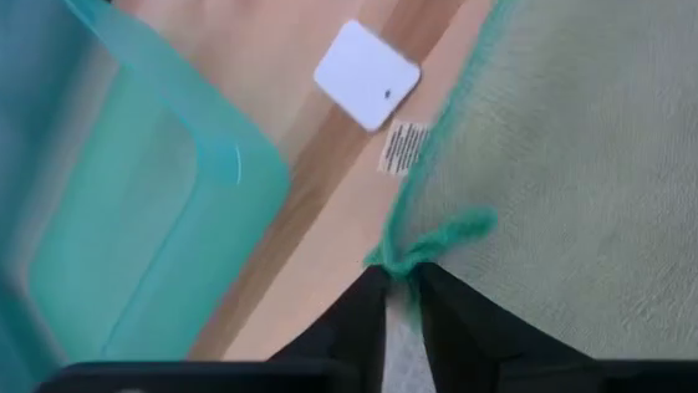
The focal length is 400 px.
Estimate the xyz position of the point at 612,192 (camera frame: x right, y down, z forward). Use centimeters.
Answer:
(9.6, -0.2, 14.2)

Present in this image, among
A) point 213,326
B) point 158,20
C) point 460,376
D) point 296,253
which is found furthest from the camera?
point 158,20

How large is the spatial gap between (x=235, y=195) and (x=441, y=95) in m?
0.099

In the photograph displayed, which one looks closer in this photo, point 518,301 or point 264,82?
point 518,301

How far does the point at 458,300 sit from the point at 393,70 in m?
0.132

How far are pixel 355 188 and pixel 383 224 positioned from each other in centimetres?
2.3

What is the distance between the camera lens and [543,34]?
15.6 centimetres

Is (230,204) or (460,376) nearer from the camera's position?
(460,376)

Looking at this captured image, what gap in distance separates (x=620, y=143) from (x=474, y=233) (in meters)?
0.062

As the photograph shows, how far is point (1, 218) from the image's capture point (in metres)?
0.301

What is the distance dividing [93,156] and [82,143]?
14 millimetres

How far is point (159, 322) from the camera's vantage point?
19.1 centimetres

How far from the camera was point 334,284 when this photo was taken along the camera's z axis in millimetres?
197

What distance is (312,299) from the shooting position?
0.666 feet

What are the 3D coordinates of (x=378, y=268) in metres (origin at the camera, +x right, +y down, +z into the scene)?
(0.008, 0.018, 0.103)

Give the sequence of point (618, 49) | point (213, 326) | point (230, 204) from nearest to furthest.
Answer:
1. point (618, 49)
2. point (230, 204)
3. point (213, 326)

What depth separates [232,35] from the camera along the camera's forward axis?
0.234 metres

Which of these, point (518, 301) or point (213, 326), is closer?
point (518, 301)

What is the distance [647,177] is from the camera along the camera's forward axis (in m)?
0.137

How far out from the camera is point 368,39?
192 mm

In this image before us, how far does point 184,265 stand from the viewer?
7.09 inches

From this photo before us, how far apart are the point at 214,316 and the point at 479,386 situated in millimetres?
202

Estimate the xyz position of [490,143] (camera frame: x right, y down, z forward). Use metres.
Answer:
(0.058, -0.022, 0.164)
